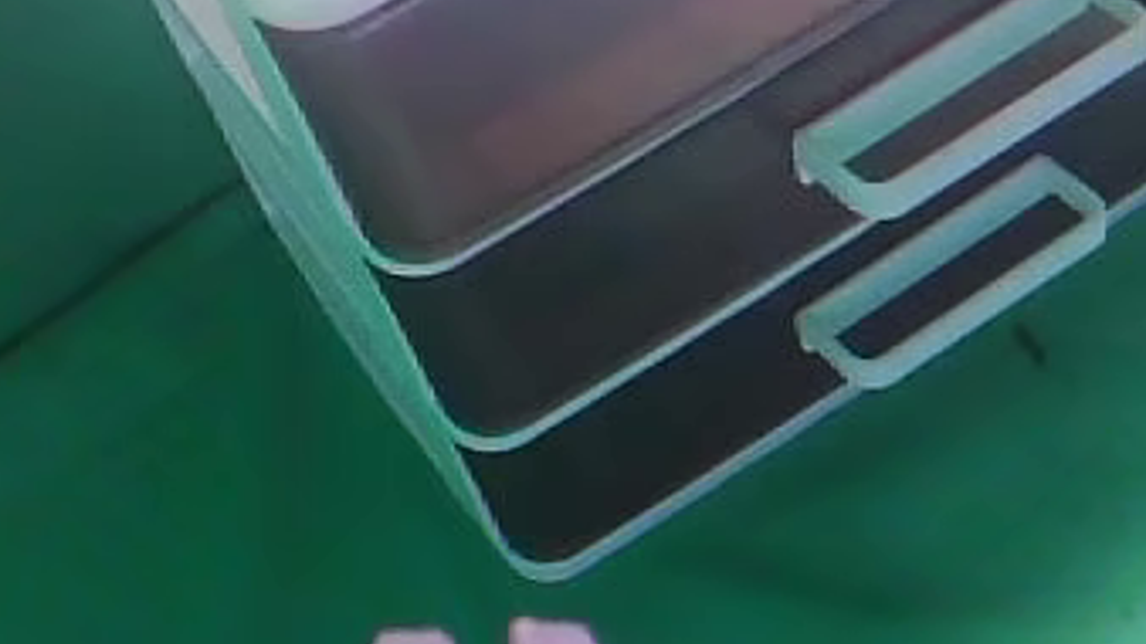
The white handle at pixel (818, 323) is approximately 39 millimeters in width.
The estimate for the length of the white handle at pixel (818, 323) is 114 millimeters.
